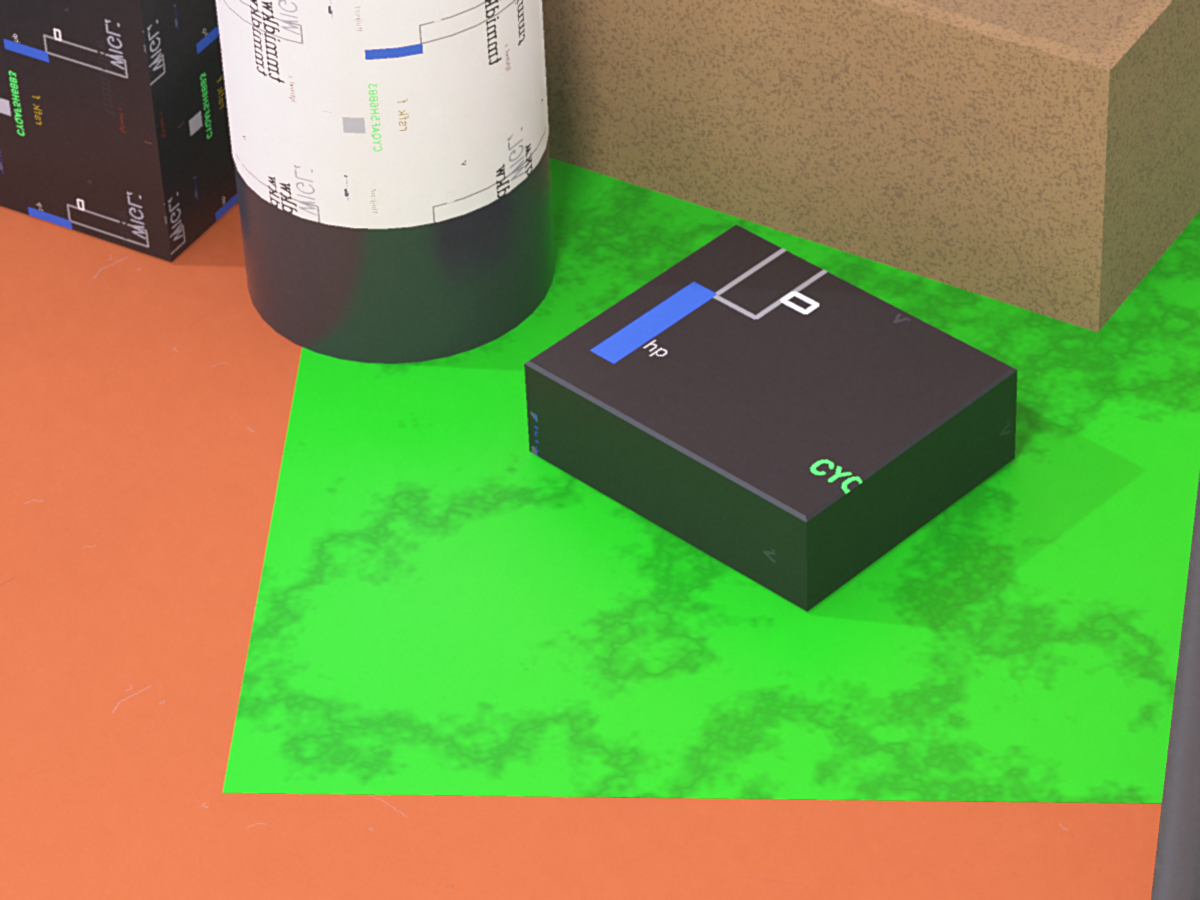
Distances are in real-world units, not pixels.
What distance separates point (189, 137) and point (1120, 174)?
0.747ft

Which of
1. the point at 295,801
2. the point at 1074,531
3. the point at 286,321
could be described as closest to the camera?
the point at 295,801

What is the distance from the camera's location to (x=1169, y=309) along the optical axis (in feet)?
3.438

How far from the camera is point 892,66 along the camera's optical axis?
102.9cm

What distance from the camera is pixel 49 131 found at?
107.3 cm

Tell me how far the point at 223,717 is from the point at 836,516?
0.141m

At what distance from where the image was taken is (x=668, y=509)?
984 millimetres

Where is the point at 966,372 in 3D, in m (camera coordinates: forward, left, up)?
(0.987, -0.083, 0.018)

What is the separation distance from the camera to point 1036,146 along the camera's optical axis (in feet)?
3.344

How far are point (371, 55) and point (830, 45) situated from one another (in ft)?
0.385

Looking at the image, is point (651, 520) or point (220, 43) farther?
point (220, 43)

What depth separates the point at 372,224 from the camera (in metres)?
1.017

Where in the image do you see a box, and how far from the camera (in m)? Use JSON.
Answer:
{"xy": [771, 414], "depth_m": 0.977}

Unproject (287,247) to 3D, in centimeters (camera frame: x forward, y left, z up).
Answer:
(103.1, 7.4, 4.8)

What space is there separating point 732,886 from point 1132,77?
9.02 inches

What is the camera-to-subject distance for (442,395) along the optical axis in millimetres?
1032

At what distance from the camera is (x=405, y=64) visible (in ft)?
3.246

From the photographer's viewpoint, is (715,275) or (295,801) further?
(715,275)
